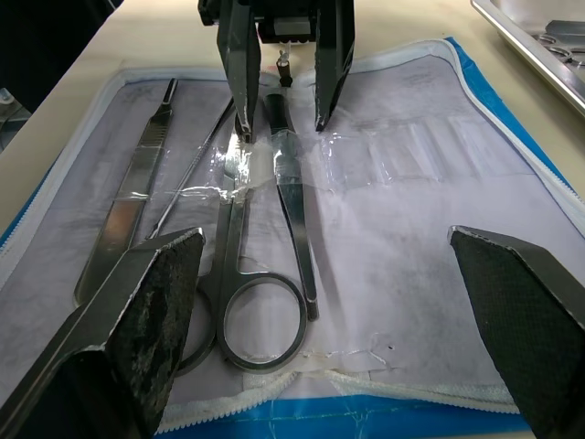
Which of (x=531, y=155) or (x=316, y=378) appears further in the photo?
(x=531, y=155)

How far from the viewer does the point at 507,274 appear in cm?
7.3

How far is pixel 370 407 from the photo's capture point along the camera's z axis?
0.261ft

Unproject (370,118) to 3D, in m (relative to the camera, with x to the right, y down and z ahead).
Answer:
(0.032, -0.039, 0.146)

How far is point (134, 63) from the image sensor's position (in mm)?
205

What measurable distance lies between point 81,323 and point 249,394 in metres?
0.042

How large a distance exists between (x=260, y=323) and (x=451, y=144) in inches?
3.67

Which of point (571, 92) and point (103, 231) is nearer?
point (103, 231)

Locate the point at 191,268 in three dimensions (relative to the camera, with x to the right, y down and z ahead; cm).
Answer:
(-2.6, 1.4, 9.2)

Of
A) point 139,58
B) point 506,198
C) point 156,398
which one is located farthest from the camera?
point 139,58

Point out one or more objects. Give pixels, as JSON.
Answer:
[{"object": "ring handles", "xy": [260, 315]}]

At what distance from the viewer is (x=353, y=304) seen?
96 millimetres

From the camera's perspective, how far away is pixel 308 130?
142 mm

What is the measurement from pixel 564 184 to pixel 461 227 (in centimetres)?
5.0

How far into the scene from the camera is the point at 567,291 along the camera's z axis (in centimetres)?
6.2

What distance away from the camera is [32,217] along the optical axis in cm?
11.2

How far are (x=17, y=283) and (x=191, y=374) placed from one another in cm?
5.6

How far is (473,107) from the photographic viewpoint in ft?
0.487
